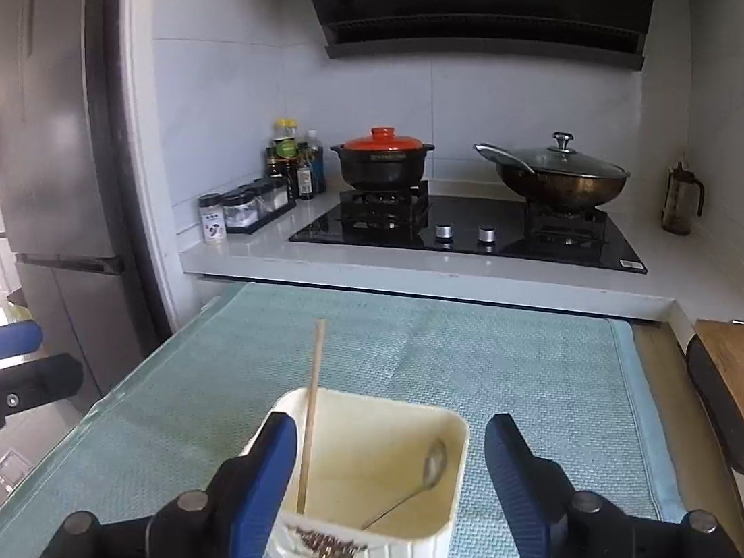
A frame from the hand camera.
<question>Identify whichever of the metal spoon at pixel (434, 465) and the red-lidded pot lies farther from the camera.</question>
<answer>the red-lidded pot</answer>
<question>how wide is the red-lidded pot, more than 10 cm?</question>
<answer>yes</answer>
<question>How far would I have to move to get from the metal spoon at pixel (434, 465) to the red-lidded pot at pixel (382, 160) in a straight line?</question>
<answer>73.4 cm</answer>
